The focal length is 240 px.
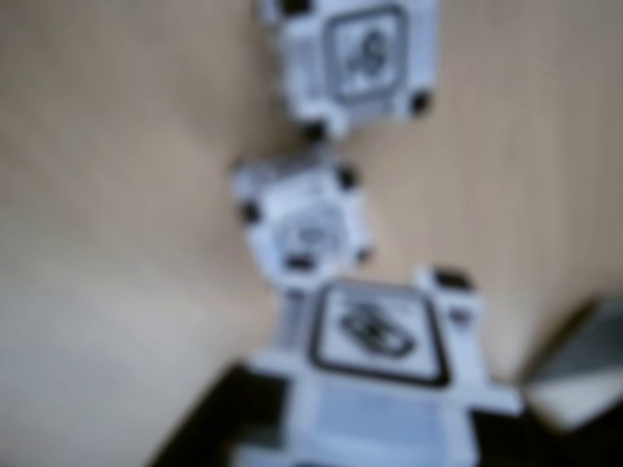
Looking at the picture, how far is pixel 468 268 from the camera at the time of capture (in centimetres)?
16.4

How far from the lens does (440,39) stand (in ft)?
0.40

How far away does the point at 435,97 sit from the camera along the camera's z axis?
13.3cm

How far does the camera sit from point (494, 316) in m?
0.17

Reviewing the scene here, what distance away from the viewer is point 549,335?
0.17 m

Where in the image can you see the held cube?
(375, 374)
